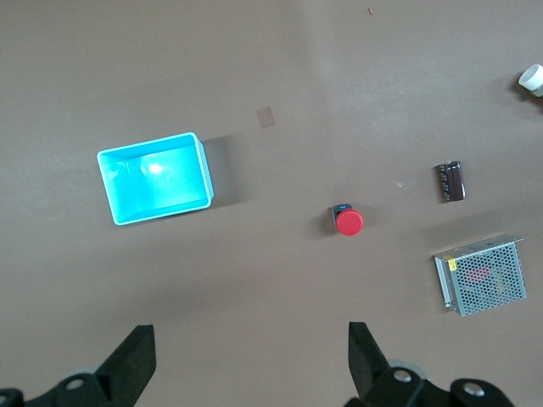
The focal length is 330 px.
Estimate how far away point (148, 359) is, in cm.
14.5
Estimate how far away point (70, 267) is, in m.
0.56
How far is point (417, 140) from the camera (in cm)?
53.1
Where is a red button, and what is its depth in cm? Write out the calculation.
Location: (349, 220)
Edges: (336, 222), (363, 222)
Size in pixels = 363 − 336 = 27 px
Actual size ≈ 4.0 cm
Depth = focal length × actual size ÷ size in pixels = 330 × 4.0 ÷ 27 = 48.9 cm
